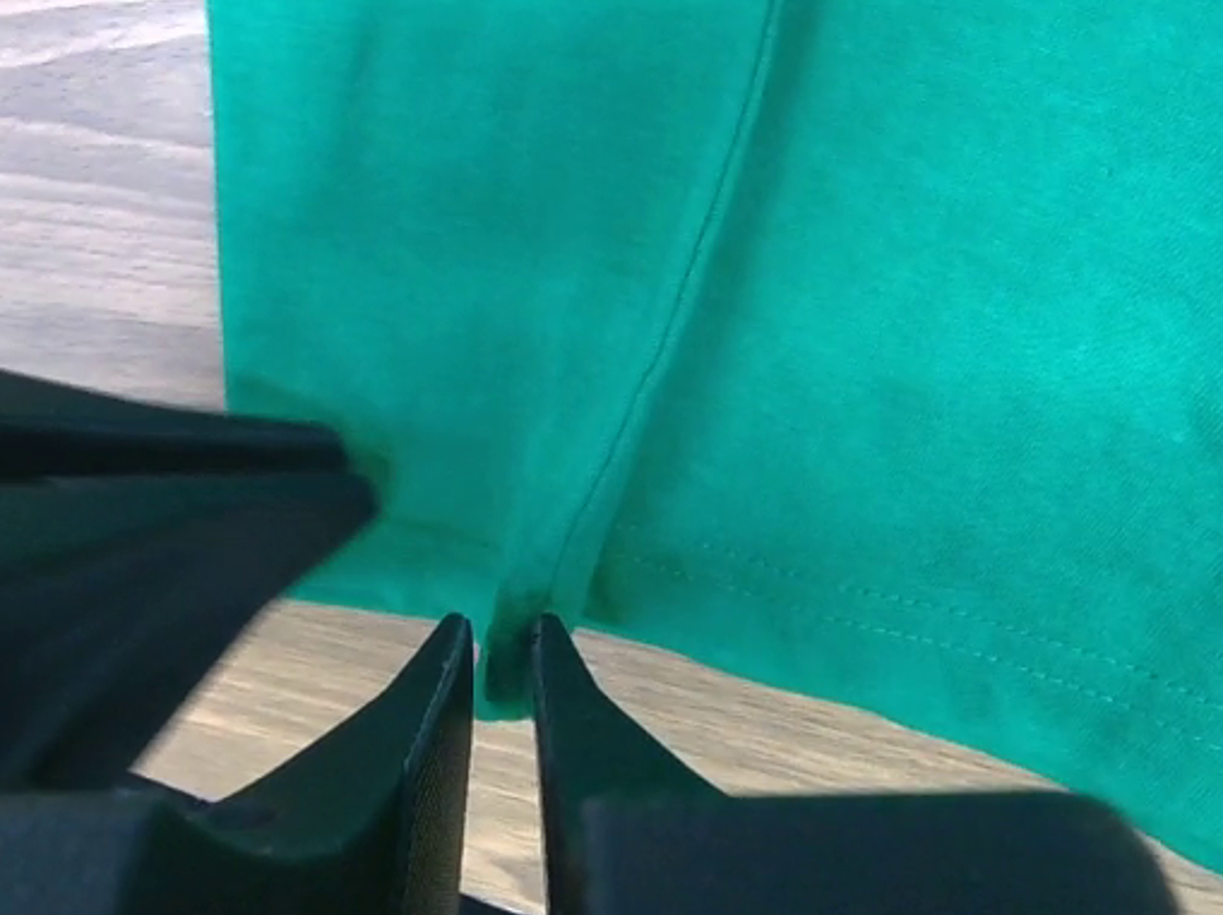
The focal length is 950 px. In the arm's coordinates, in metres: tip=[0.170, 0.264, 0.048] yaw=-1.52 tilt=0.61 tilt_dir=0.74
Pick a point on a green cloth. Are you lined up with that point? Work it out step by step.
Green cloth: at (796, 311)
Going straight down, the gripper lands at: (559, 572)
Gap right in the image: about 0.036 m
Gap up in the image: about 0.048 m
Image right, in the arm's axes = (cos(yaw), sin(yaw)) = (cos(-1.52), sin(-1.52)) = (0.051, -0.999)
Image up, in the arm's axes = (-sin(yaw), cos(yaw)) = (0.999, 0.051)
Move = gap right * image right + gap up * image up = 0.036 * (0.051, -0.999) + 0.048 * (0.999, 0.051) = (0.050, -0.034) m
Goal = tip + move = (0.170, 0.264) + (0.050, -0.034) = (0.220, 0.230) m
Distance to move = sqrt(0.050^2 + (-0.034)^2) = 0.060 m
Lined up (within 0.02 m)? 0.060 >= 0.02, so no
